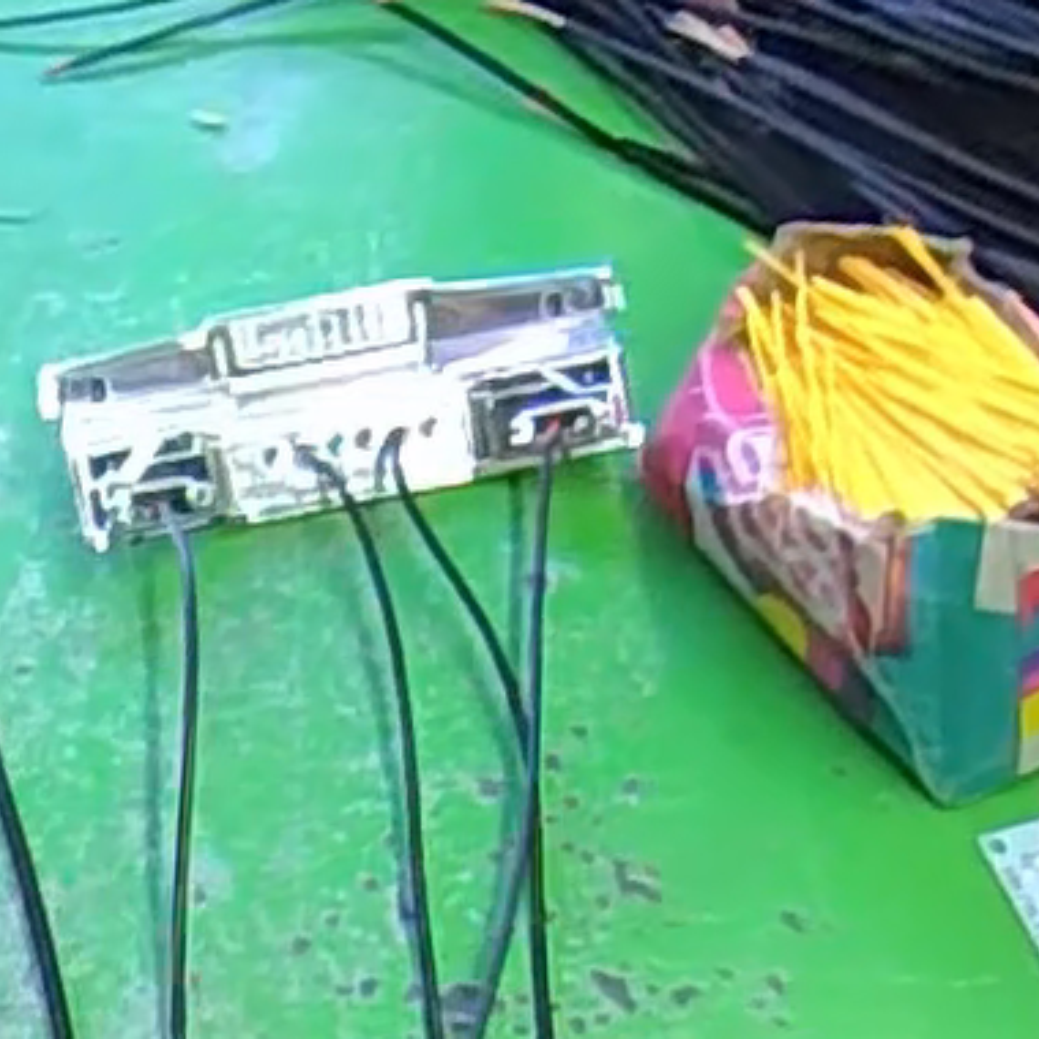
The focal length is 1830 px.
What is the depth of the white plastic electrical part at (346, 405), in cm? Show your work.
Edges: (42, 420), (624, 306)
True size ≈ 10.4 cm
Size in the image = √((624 − 42)² + (420 − 306)²) = 593 px
Distance = focal length × true size ÷ size in the image = 1830 × 10.4 ÷ 593 = 32.1 cm
